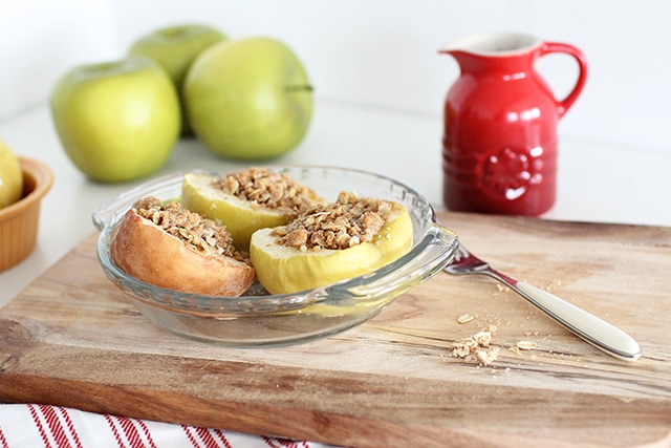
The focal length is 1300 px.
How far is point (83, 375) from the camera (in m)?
0.60
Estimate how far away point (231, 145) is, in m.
0.88
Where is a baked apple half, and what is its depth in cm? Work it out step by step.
Location: (331, 244)
Edges: (254, 265), (411, 221)
Size in pixels = √((411 − 254)² + (265 − 221)²) = 163 px
Physical size ≈ 7.8 cm
Depth = focal length × physical size / size in pixels = 1300 × 7.8 / 163 = 62.2 cm
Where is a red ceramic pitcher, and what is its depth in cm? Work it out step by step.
Location: (503, 126)
Edges: (495, 212), (512, 34)
Size in pixels = √((512 − 495)² + (212 − 34)²) = 179 px
Physical size ≈ 10.4 cm
Depth = focal length × physical size / size in pixels = 1300 × 10.4 / 179 = 75.5 cm
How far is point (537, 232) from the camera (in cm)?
72.1
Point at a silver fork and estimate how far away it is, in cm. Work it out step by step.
Location: (556, 310)
Edges: (455, 255), (640, 356)
Size in pixels = √((640 − 455)² + (356 − 255)²) = 211 px
Physical size ≈ 9.8 cm
Depth = focal length × physical size / size in pixels = 1300 × 9.8 / 211 = 60.4 cm
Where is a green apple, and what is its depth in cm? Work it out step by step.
Location: (249, 99)
Edges: (186, 79), (310, 119)
Size in pixels = √((310 − 186)² + (119 − 79)²) = 130 px
Physical size ≈ 8.8 cm
Depth = focal length × physical size / size in pixels = 1300 × 8.8 / 130 = 88.0 cm
